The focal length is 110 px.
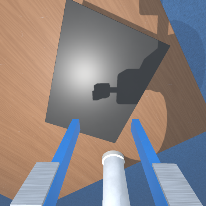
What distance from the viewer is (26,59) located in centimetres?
28.8

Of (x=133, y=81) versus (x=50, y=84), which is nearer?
(x=133, y=81)

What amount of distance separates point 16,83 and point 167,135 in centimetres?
51.7

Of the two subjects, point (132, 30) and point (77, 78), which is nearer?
point (132, 30)

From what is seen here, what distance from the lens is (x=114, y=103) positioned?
0.243 metres

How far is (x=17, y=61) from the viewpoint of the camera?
0.290 meters

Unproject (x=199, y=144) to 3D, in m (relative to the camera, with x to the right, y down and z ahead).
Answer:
(1.335, 0.582, 1.488)

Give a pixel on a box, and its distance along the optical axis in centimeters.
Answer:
(100,72), 21.5 centimeters

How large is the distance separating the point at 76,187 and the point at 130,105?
0.540m

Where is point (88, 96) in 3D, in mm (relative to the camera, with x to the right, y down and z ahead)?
(-31, -14, 238)

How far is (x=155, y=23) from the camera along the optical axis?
248mm

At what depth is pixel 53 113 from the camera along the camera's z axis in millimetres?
259

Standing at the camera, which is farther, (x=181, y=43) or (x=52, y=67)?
(x=181, y=43)

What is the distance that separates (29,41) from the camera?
0.269 metres

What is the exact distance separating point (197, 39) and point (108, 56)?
4.051 ft

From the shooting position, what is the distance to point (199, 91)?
31.4cm

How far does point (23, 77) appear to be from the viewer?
0.308m

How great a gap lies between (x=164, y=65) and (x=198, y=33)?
1.076m
